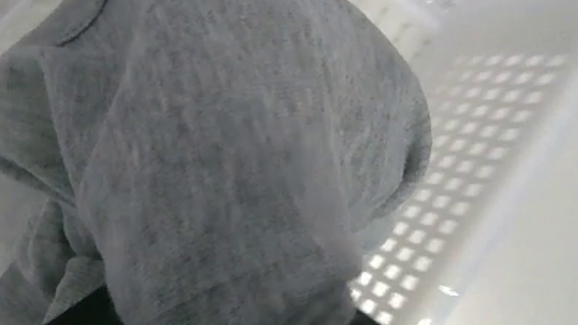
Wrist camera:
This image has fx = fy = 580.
Q1. distance gripper fingertips→the white basket at <574, 63>? Use m. Number only.
A1. 0.202

